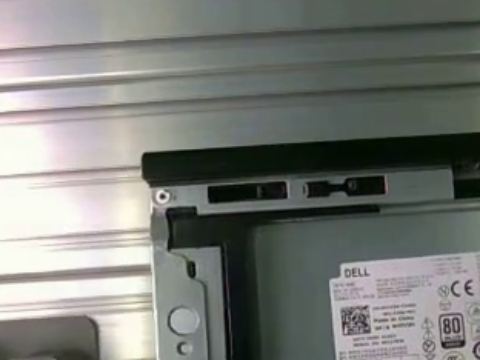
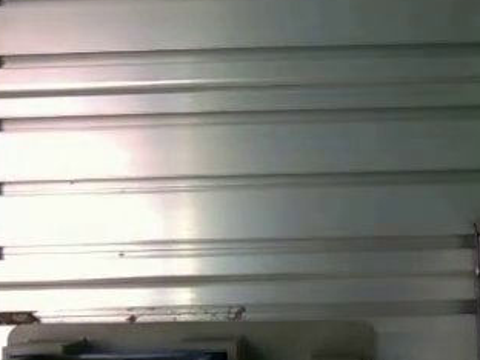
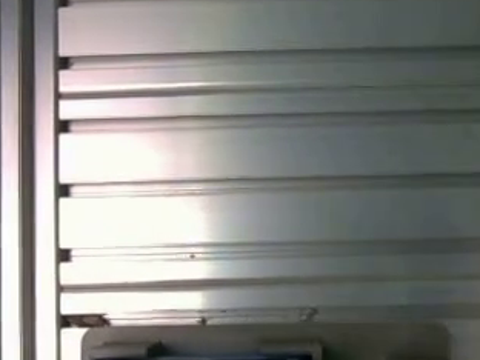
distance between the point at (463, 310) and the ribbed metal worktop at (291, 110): 15.9 cm.
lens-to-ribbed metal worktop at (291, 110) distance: 37.7 cm.
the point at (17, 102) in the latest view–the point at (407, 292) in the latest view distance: 26.3 cm.
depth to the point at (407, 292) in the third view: 35.4 cm.
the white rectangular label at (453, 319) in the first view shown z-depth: 20.7 cm.
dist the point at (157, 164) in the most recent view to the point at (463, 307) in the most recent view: 20.4 cm.
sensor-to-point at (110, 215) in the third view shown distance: 37.3 cm.
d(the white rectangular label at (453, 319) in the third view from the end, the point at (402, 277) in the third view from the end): 2.3 cm.
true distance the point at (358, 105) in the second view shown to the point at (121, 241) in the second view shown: 16.5 cm.
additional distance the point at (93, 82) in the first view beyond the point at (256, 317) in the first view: 18.1 cm.
